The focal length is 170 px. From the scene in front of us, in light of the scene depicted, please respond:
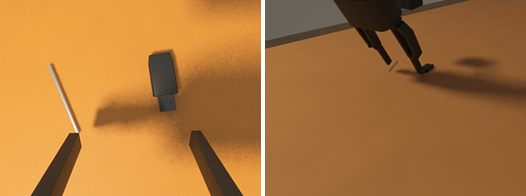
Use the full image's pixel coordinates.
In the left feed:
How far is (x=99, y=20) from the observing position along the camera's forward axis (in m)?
0.134

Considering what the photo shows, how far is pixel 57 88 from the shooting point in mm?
131

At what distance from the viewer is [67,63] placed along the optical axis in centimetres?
13.3

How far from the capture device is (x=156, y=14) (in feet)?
0.430

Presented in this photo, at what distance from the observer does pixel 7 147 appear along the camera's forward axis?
130 mm

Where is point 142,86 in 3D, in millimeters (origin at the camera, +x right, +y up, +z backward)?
(9, 9, -127)

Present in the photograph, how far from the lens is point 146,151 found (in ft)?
0.402

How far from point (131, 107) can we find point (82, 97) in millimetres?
38

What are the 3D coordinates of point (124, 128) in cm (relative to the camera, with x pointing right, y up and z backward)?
(-0.5, -2.3, -12.5)

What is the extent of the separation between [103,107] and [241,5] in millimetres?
135

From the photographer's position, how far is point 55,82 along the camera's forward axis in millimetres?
129

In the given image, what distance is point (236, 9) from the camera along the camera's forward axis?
0.417 ft

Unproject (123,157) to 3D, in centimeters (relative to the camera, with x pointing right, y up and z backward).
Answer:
(-0.5, -4.4, -12.3)

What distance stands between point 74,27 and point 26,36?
0.040m

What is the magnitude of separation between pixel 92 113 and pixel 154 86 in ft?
0.167

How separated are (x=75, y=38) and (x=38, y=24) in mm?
33

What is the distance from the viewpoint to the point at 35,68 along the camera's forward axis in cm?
13.4
